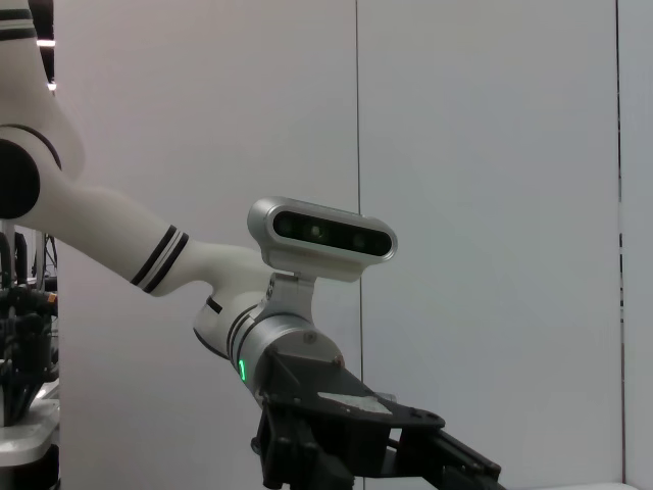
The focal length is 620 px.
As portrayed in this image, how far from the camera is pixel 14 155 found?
465 millimetres

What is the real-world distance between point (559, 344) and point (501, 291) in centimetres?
12.4

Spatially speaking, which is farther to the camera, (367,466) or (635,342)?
(635,342)

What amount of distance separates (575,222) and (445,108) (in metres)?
0.263

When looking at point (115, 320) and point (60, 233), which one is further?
point (115, 320)

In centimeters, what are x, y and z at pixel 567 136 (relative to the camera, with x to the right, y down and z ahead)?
(34.7, -16.4, 92.4)

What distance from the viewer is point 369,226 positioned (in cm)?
48.6

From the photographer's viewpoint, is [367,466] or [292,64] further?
[292,64]

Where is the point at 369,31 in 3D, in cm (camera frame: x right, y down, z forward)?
(5.1, -30.0, 86.6)

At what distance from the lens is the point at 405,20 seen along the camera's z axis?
0.874m

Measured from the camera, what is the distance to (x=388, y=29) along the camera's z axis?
0.870m

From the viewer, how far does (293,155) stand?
850 millimetres

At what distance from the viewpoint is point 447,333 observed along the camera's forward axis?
2.972ft

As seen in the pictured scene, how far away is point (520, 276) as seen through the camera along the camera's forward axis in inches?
36.28

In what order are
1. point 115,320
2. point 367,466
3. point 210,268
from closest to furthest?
point 367,466
point 210,268
point 115,320

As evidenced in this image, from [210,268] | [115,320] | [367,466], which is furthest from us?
[115,320]

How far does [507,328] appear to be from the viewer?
922 millimetres

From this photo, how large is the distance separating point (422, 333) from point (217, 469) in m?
0.341

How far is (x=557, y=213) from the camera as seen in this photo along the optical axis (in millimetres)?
927

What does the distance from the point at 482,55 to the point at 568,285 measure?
14.31 inches

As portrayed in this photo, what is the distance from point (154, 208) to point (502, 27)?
0.555 metres

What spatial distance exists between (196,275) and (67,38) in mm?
444

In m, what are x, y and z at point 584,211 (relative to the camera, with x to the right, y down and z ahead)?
(0.376, -0.052, 0.934)
